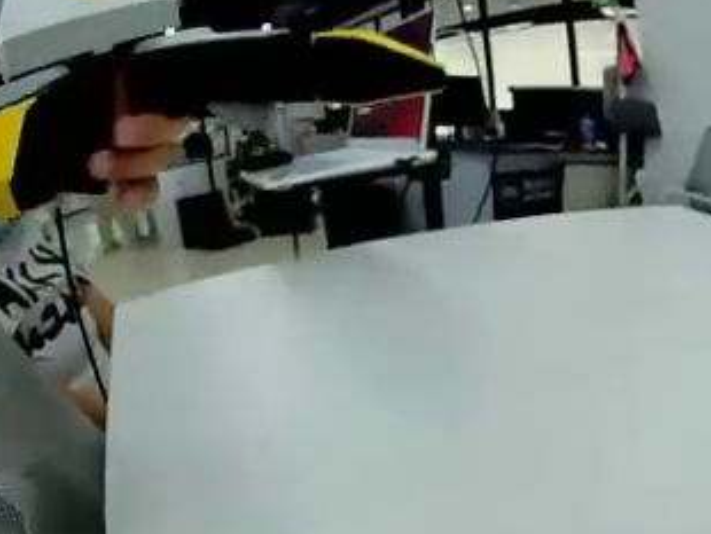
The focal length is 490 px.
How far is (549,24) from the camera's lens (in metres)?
3.157

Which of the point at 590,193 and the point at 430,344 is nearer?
the point at 430,344

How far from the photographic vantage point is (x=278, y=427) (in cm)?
28.6

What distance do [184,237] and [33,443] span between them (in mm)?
3748

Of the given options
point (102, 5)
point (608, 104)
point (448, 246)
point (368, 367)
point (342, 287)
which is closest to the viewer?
point (102, 5)

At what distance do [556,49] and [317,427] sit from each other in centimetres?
371.9

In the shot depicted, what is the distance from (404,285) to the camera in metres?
0.512

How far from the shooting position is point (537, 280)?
1.657 feet

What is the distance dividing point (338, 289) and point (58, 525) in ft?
1.185

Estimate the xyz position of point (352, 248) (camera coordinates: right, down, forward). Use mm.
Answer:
(-5, -25, 662)

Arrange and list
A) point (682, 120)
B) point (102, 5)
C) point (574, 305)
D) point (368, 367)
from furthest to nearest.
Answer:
point (682, 120) → point (574, 305) → point (368, 367) → point (102, 5)

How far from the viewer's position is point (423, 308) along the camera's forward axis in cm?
45.1

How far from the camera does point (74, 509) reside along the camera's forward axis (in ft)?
0.722

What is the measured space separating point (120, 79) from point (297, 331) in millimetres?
287

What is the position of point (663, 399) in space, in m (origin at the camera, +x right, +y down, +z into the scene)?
(0.217, 0.080, 0.280)

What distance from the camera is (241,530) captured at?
8.04 inches

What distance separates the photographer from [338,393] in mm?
320

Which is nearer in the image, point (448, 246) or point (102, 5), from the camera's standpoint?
point (102, 5)

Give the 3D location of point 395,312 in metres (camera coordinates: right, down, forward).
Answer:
(0.037, 0.042, 0.443)

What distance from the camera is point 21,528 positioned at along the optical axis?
0.174m

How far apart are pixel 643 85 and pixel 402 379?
248.8cm

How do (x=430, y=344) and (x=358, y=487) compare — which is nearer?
(x=358, y=487)

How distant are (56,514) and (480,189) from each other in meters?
2.080
